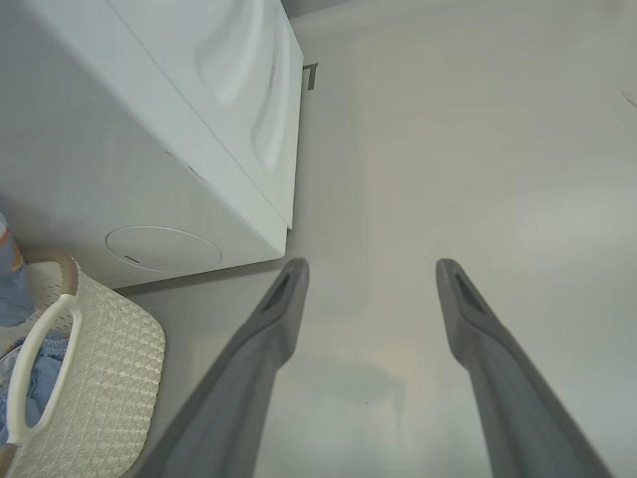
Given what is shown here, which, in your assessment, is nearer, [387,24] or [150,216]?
[150,216]

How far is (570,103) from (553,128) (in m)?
0.050

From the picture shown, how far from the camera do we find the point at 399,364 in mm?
286

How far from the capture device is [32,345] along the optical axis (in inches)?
9.40

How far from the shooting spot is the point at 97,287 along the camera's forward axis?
328 millimetres

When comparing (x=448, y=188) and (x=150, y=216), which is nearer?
(x=150, y=216)

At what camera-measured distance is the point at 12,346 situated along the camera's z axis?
42.7 centimetres

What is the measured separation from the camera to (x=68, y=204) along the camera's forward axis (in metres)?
0.291

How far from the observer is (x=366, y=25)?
67.5 centimetres

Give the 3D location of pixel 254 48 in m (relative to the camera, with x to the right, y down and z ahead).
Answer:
(-0.075, -0.222, 0.406)

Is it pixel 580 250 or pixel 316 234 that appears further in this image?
pixel 316 234

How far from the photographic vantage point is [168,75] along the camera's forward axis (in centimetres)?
24.5

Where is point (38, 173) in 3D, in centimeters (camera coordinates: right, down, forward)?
(-20.6, -4.7, 26.1)

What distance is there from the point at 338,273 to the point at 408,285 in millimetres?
82

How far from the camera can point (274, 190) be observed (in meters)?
0.382

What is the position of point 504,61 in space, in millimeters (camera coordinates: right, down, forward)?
(277, -268, 477)

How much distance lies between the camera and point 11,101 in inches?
8.38

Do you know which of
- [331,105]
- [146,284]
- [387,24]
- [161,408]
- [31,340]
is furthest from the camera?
[387,24]

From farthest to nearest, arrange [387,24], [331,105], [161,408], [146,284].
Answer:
[387,24], [331,105], [146,284], [161,408]

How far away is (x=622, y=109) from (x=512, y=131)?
129mm

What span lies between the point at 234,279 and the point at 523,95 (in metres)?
0.456

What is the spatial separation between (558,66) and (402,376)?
0.476 meters

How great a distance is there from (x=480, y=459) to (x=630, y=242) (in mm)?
246
